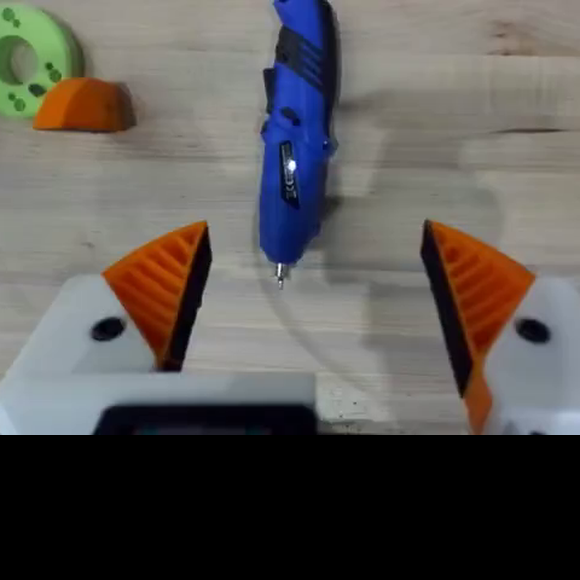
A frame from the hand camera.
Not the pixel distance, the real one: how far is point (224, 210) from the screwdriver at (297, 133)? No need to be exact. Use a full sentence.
A straight line from point (224, 210) to the screwdriver at (297, 133) would be 0.10 m long.
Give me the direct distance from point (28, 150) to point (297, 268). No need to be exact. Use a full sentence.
The vector from point (28, 150) to point (297, 268) has a length of 0.25 m.
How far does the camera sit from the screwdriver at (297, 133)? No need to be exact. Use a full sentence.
The image puts the screwdriver at (297, 133) at a depth of 0.33 m.
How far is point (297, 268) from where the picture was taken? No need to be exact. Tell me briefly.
The range from the camera to point (297, 268) is 0.39 m.
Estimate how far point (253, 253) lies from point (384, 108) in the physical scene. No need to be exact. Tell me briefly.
Between point (384, 108) and point (253, 253), the distance is 0.16 m.
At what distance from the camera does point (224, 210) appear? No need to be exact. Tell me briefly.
Point (224, 210) is at a depth of 0.38 m.
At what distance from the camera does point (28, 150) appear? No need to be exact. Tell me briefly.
The depth of point (28, 150) is 0.39 m.
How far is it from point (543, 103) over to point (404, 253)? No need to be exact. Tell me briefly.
Between point (543, 103) and point (404, 253), the distance is 0.16 m.
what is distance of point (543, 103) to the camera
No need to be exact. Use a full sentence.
The estimated depth of point (543, 103) from the camera is 0.34 m.
